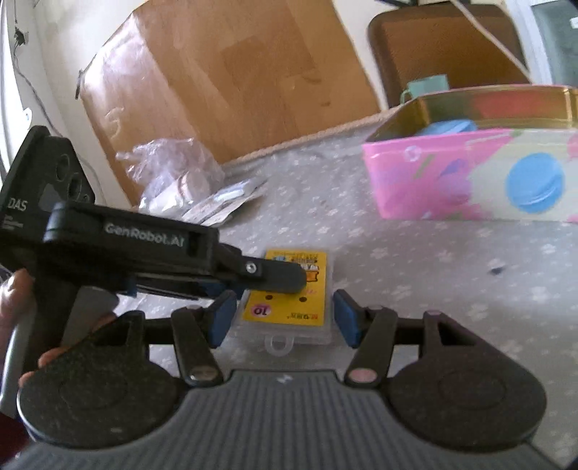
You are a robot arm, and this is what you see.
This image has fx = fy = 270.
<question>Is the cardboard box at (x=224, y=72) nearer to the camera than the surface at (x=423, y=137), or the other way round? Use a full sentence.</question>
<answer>Comparing how far the surface at (x=423, y=137) and the cardboard box at (x=224, y=72) are from the camera, the nearer is the surface at (x=423, y=137).</answer>
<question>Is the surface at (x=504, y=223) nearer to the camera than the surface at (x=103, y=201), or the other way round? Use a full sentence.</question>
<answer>Comparing how far the surface at (x=103, y=201) and the surface at (x=504, y=223) are from the camera, the nearer is the surface at (x=504, y=223).</answer>
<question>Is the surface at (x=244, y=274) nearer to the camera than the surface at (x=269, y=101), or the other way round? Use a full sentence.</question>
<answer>Comparing how far the surface at (x=269, y=101) and the surface at (x=244, y=274) are from the camera, the nearer is the surface at (x=244, y=274).</answer>
